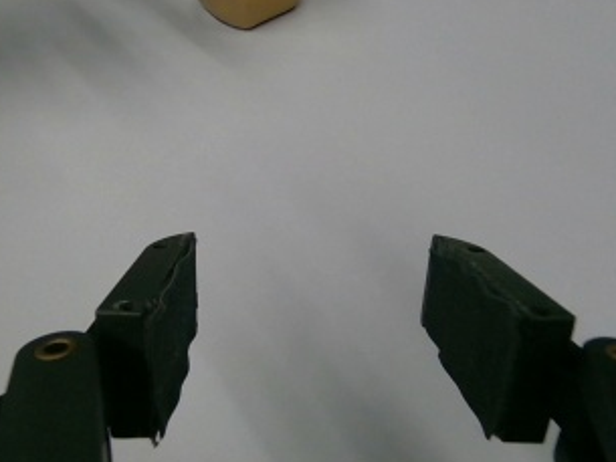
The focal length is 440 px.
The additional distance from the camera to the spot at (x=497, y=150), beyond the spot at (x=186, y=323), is 5.6 in.
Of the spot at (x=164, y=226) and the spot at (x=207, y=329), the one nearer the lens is the spot at (x=207, y=329).
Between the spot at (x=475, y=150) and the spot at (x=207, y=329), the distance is 6.3 in.
